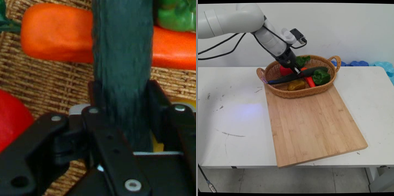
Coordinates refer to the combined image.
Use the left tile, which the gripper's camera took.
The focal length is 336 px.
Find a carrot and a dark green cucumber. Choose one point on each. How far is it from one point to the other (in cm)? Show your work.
Carrot: pixel (58, 35), depth: about 24.5 cm
Dark green cucumber: pixel (122, 40), depth: about 19.0 cm
Gap across the image: about 3.8 cm
Depth gap = 24.5 - 19.0 = 5.5 cm
Total distance = sqrt(gap across the image^2 + depth gap^2) = sqrt(3.8^2 + 5.5^2) = 6.7 cm
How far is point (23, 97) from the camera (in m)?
0.265
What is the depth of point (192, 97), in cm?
26.0
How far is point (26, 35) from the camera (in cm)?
24.8
